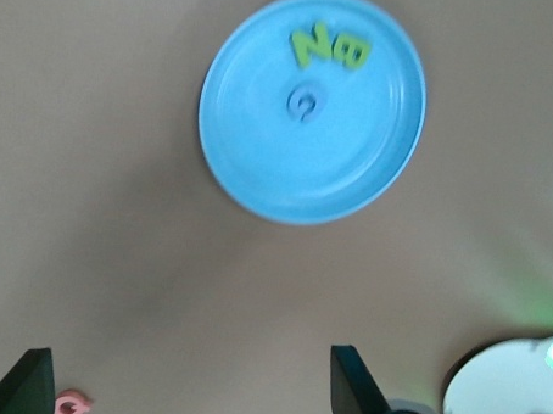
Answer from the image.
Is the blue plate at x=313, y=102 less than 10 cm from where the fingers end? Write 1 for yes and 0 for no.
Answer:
0
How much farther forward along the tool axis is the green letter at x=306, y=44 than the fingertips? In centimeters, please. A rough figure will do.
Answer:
~25 cm
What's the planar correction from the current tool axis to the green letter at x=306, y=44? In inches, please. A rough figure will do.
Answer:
right by 3 in, then up by 6 in
